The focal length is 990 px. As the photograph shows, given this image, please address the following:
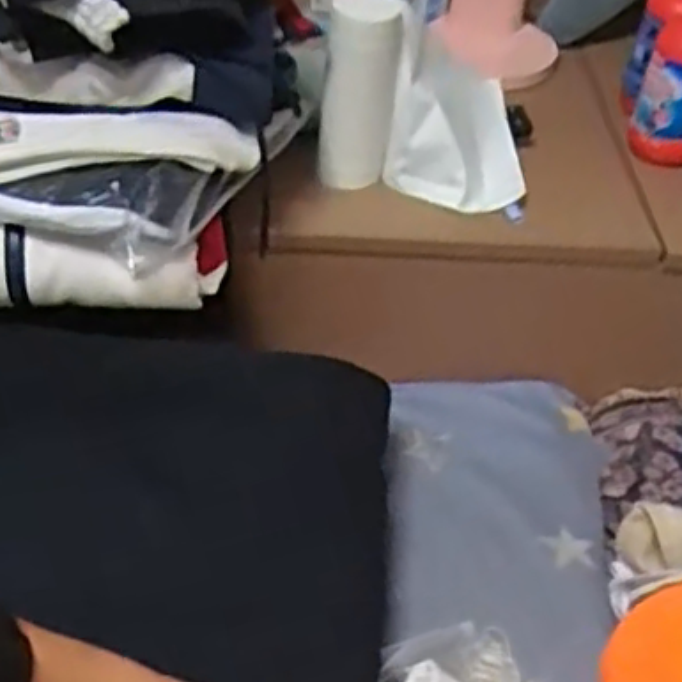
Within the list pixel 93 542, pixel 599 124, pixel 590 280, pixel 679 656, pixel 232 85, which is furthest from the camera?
pixel 599 124

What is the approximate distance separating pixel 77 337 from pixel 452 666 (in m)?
0.393

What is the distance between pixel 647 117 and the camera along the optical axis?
952mm

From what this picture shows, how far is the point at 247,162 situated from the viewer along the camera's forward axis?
2.525ft

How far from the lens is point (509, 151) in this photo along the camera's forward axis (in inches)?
35.12

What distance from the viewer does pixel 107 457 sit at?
2.360 feet

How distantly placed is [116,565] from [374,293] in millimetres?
357

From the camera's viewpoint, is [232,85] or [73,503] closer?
[73,503]

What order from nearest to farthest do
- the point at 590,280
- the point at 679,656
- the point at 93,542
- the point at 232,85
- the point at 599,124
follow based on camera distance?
the point at 679,656, the point at 93,542, the point at 232,85, the point at 590,280, the point at 599,124

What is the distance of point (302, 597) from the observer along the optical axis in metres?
0.640

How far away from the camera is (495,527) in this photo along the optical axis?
84.2 cm

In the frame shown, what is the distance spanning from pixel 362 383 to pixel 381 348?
17.1cm

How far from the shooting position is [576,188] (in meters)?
0.946

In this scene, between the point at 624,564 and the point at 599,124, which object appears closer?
the point at 624,564

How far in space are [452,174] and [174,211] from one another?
282mm

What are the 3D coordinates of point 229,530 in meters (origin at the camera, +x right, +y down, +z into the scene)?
(-0.076, 0.129, 0.667)

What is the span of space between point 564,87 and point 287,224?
1.269 feet

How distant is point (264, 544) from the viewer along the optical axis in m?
0.659

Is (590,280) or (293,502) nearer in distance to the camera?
(293,502)

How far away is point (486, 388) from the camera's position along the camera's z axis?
961 mm

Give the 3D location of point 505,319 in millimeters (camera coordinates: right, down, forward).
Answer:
(151, -19, 925)

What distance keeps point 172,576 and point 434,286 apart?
37.3 centimetres

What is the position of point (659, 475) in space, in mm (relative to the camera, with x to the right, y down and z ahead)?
(288, 122, 907)
